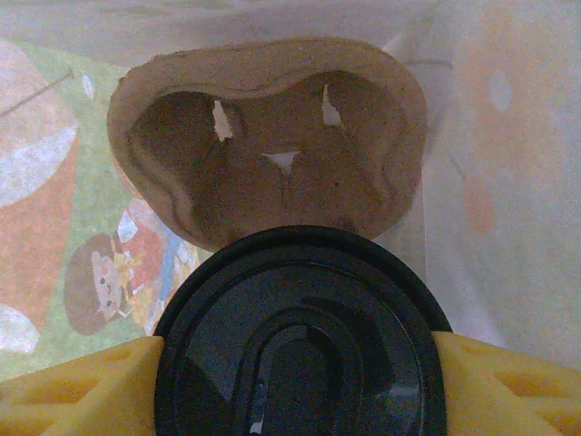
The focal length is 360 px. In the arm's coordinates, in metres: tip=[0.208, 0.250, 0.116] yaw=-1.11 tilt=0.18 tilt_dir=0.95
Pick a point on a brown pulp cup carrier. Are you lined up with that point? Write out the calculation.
Brown pulp cup carrier: pixel (348, 144)
Where the gripper would land: (295, 352)
Error right in the picture ≈ 0.016 m
Error up in the picture ≈ 0.050 m
Picture right, in the arm's axes = (cos(yaw), sin(yaw)) = (cos(-1.11), sin(-1.11)) = (0.445, -0.896)
Picture up, in the arm's axes = (-sin(yaw), cos(yaw)) = (0.896, 0.445)
Move = error right × picture right + error up × picture up = 0.016 × (0.445, -0.896) + 0.050 × (0.896, 0.445) = (0.052, 0.008) m
New position = tip + move = (0.208, 0.250) + (0.052, 0.008) = (0.260, 0.258) m
Distance to move = √(0.052² + 0.008²) = 0.053 m
Lined up (within 0.02 m)? 0.053 ≥ 0.02, so no
